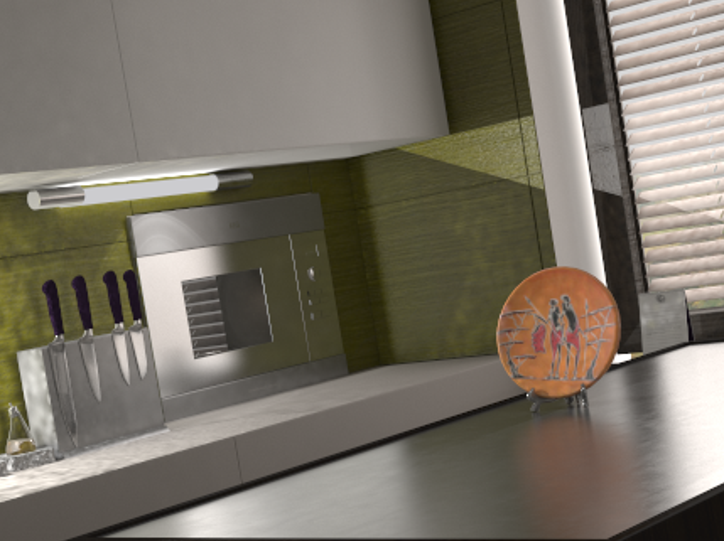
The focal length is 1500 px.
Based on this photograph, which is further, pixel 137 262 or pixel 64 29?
pixel 137 262

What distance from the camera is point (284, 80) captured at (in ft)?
10.7

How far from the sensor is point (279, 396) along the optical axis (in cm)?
350

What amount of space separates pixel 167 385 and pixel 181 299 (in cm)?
20

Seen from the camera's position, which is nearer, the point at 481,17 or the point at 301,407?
the point at 301,407

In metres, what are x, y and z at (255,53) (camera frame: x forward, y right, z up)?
(3.20, -0.23, 0.46)

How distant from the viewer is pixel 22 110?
8.78 feet

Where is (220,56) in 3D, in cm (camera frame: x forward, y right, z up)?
(311, -29, 44)

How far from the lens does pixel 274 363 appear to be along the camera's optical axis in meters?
3.60

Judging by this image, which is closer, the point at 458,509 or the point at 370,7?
the point at 458,509

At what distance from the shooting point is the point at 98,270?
3216 millimetres

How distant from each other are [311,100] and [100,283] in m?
0.61

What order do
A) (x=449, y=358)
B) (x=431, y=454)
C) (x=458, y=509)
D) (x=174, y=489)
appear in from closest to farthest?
(x=458, y=509) < (x=431, y=454) < (x=174, y=489) < (x=449, y=358)

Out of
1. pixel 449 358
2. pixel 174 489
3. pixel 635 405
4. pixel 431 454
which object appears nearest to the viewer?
pixel 431 454

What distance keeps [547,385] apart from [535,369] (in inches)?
1.2

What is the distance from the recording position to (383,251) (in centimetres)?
390

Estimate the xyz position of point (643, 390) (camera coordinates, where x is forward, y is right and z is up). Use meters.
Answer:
(2.16, 0.39, -0.17)

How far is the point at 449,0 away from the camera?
3.70m

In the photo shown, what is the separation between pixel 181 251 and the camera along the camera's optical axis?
3403 mm

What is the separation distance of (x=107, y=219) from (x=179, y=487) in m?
0.79

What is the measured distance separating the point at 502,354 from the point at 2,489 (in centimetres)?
94

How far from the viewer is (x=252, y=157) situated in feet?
10.8

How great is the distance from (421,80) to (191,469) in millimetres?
1322
